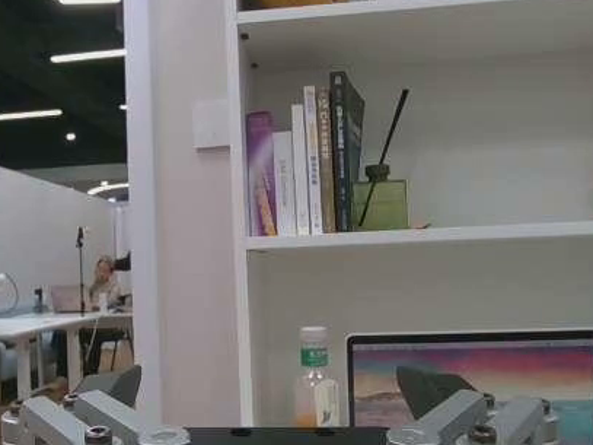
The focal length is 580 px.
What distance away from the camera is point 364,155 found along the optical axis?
3.619ft

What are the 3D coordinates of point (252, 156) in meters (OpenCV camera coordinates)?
(-0.073, -0.106, 0.927)

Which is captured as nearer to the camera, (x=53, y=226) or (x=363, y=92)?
(x=363, y=92)

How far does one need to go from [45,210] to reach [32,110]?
1361 millimetres

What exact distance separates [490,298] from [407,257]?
0.165 meters

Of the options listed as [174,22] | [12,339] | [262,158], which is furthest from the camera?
[12,339]

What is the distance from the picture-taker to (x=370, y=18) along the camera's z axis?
2.939 ft

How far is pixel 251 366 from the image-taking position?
2.792 feet

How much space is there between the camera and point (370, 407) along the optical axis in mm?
717

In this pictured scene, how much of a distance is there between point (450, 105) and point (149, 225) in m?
0.613

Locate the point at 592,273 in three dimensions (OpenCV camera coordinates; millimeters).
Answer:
(525, 92, 1074)

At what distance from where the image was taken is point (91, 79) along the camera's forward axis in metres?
6.874

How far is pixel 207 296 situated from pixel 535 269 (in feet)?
1.990

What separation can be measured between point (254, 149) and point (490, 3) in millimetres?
407

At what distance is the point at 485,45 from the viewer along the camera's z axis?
3.414 feet

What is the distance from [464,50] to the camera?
41.61 inches

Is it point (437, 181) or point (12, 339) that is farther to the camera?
point (12, 339)

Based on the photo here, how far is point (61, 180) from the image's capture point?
6.635 meters

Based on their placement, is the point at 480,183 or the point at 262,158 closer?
the point at 262,158

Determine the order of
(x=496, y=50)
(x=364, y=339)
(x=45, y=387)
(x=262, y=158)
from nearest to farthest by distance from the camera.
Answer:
(x=364, y=339) < (x=262, y=158) < (x=496, y=50) < (x=45, y=387)

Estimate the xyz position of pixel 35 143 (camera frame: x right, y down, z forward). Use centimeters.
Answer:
(-317.0, -96.1, 670.8)

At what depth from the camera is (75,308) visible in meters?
4.656

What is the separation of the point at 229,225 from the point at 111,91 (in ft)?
21.278
